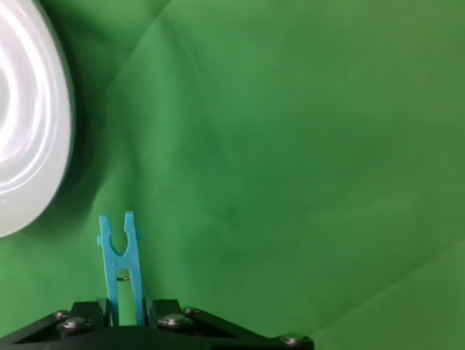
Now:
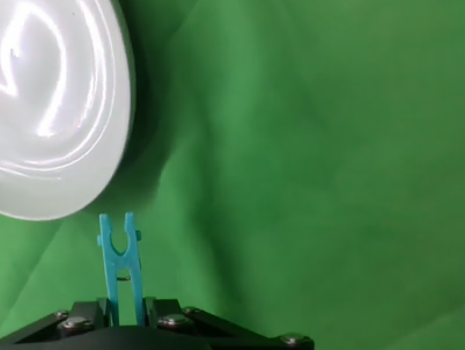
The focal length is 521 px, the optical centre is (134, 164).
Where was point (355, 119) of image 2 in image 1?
[253, 162]
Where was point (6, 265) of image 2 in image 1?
out of view
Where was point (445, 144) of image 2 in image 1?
[319, 186]
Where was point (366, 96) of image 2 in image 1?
[261, 144]
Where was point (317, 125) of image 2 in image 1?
[224, 165]
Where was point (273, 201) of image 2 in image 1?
[187, 227]
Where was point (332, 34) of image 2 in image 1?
[236, 93]
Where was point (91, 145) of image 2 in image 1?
[32, 172]
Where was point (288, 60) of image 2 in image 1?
[202, 111]
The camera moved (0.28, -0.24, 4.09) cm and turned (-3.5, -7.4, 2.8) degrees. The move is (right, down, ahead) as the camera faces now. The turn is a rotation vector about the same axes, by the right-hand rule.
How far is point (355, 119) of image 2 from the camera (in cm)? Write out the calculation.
Match in image 1: (253, 162)
Lens distortion: small
With the camera's turn undone = (253, 162) rotated by (3.5, 7.4, -2.8) degrees = (326, 122)
Disparity in x = 326 - 355 = -29 px
Pixels from centre = 326 - 134 = 192 px
Depth = (focal length × move right - pixels from centre × move ahead) / disparity = (521 × 0.28 - 192 × 4.09) / (-29) = (145.88 - 785.28) / (-29) = -639.4 / (-29) = 22.0 cm
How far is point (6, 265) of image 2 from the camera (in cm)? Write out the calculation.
Match in image 1: out of view, so can't triangulate
Depth by eye ≈ 41.2 cm
